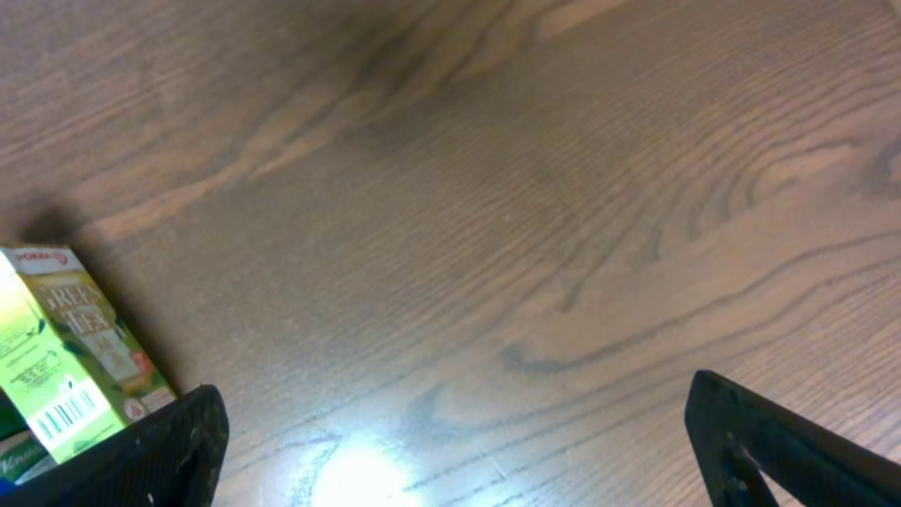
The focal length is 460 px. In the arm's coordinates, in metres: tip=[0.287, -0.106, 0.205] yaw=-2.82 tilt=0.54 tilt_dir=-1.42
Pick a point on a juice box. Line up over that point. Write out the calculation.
Juice box: at (82, 382)
Going straight down, the gripper lands at: (416, 335)
Offset right in the picture ≈ -0.175 m
Offset up in the picture ≈ -0.020 m
Picture right, in the arm's axes = (cos(yaw), sin(yaw)) = (cos(-2.82), sin(-2.82)) = (-0.949, -0.316)
Picture up, in the arm's axes = (-sin(yaw), cos(yaw)) = (0.316, -0.949)
Move = offset right × picture right + offset up × picture up = -0.175 × (-0.949, -0.316) + (-0.020) × (0.316, -0.949) = (0.160, 0.074) m
Goal = tip + move = (0.287, -0.106) + (0.160, 0.074) = (0.447, -0.032) m
Length of the move = √(0.160² + 0.074²) = 0.176 m
Already lined up (within 0.02 m)? 0.176 ≥ 0.02, so no
